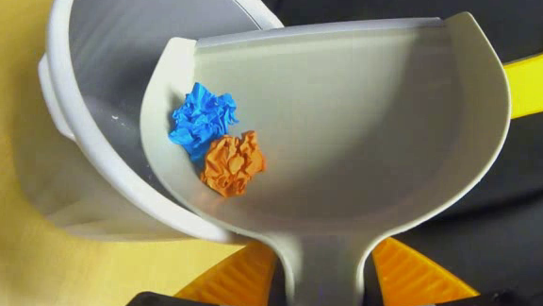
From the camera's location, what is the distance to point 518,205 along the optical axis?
0.44 meters

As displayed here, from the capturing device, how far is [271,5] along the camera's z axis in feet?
0.91

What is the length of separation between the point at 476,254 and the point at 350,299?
0.56 meters

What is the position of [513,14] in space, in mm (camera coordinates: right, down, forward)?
(238, -146, 196)

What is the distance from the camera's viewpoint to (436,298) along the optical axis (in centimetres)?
7.8

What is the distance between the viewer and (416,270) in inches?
3.84

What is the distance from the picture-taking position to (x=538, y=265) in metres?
0.42

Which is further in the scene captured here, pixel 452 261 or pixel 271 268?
pixel 452 261

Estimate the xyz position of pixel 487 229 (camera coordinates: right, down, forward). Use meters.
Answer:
(0.406, 0.196, 0.465)

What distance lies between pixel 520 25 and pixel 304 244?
31.1cm

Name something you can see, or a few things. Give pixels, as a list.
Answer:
- blue wad (203, 115)
- dustpan (360, 129)
- white bin (115, 25)
- orange wad (233, 163)

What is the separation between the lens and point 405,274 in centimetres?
9.7

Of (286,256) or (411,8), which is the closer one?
(286,256)

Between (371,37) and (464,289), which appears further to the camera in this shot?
(371,37)

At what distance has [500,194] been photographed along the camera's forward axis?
44.8cm

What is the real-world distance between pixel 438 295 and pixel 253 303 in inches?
2.40

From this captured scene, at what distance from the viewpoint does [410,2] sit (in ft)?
0.74
